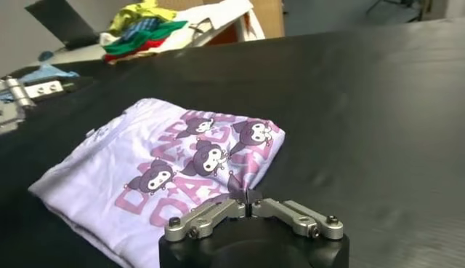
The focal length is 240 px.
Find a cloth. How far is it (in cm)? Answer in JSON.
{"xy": [170, 156], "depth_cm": 27.6}
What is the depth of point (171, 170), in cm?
26.2
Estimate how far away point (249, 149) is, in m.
0.24
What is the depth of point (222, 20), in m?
0.98
